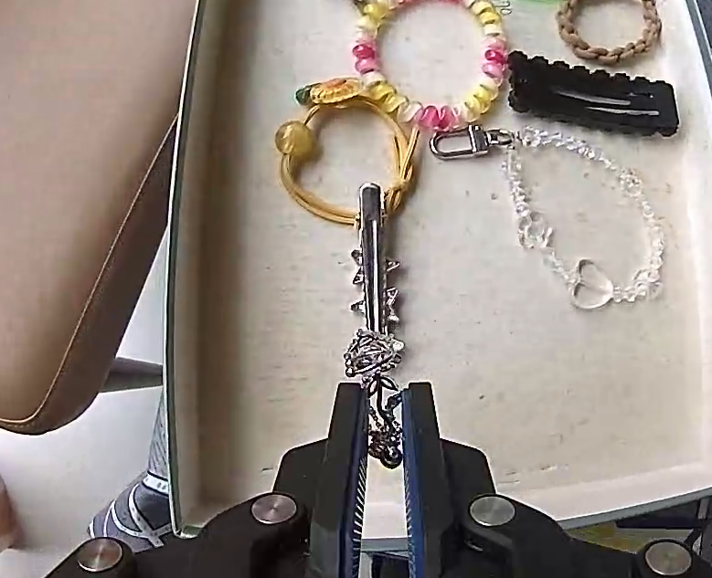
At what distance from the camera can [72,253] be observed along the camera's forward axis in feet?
1.039

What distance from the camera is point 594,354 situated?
0.204 m

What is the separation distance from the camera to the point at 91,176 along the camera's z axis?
0.324 m

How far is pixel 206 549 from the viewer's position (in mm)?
73

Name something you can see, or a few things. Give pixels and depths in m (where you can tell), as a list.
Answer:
- thin silver chain (380, 431)
- black snap clip (595, 92): 0.214 m
- silver spiked clip (375, 260): 0.194 m
- yellow cord bracelet (343, 156)
- pink-yellow coil bracelet (431, 52)
- braided brown band (610, 23)

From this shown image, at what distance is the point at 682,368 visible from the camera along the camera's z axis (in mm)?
207

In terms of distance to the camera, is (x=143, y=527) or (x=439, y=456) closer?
(x=439, y=456)

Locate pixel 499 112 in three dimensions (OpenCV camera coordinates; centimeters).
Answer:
(5.7, -7.0, 21.3)

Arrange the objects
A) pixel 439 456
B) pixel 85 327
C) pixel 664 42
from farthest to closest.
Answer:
pixel 85 327
pixel 664 42
pixel 439 456

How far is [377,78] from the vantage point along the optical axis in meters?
0.204

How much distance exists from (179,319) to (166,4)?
28.1 cm

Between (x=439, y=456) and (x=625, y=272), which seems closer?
(x=439, y=456)

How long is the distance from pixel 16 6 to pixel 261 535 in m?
0.443

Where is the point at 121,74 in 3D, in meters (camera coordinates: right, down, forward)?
(-0.159, -0.141, 0.335)

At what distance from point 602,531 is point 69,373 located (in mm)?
304

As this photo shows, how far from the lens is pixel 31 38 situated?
1.104ft

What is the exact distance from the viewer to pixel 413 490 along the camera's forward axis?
0.089 m

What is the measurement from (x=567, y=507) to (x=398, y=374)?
7.7 centimetres
